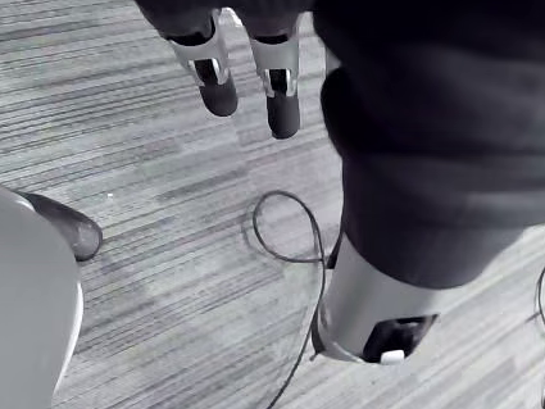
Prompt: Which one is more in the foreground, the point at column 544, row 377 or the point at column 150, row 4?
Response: the point at column 150, row 4

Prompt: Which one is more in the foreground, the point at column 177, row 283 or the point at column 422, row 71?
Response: the point at column 422, row 71

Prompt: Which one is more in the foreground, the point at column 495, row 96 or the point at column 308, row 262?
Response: the point at column 495, row 96

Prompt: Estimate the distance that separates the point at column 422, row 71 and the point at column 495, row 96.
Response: 1.3 centimeters

